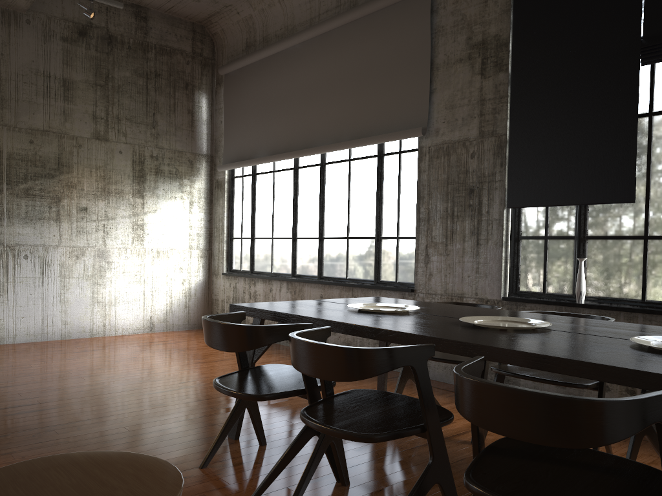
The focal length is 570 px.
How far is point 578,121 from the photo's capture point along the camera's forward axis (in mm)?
5195

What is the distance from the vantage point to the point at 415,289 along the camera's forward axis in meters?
6.62

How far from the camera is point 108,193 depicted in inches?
351

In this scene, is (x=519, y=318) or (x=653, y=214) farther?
(x=653, y=214)

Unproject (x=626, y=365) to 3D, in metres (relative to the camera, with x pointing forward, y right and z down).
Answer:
(2.21, 1.14, 0.38)

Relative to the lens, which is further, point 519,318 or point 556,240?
point 556,240

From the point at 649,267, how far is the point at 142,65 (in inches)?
310

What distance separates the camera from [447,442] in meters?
4.30

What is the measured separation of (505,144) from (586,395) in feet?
8.24

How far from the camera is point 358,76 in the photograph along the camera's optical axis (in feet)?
23.9

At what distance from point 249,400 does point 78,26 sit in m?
7.53

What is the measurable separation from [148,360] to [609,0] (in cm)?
622

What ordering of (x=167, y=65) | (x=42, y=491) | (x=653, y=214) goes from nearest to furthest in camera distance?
(x=42, y=491)
(x=653, y=214)
(x=167, y=65)

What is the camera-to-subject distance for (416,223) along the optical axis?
660 cm

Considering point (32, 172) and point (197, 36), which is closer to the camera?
point (32, 172)

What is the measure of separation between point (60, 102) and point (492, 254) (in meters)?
6.57

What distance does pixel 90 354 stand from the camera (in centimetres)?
745

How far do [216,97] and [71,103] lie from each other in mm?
2453

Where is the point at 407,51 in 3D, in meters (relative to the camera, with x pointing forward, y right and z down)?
(6.66, 0.89, -2.50)

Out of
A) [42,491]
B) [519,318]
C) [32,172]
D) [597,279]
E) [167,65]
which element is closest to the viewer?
[42,491]

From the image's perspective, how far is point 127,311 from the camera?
9163 mm

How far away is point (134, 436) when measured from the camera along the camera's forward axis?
4258 mm

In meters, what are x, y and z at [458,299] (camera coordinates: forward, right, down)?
(6.16, 1.37, 0.35)
